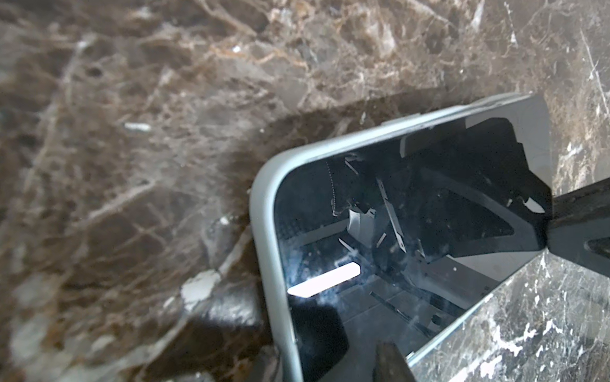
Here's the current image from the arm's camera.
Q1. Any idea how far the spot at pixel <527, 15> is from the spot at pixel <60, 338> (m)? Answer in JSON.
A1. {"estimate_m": 0.227}

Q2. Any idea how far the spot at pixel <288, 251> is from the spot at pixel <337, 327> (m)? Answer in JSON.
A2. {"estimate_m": 0.027}

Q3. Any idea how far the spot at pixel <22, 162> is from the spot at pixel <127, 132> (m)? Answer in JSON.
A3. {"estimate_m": 0.018}

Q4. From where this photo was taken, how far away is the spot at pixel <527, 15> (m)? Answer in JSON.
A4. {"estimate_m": 0.176}

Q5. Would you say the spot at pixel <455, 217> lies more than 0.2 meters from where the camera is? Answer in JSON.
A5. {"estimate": false}

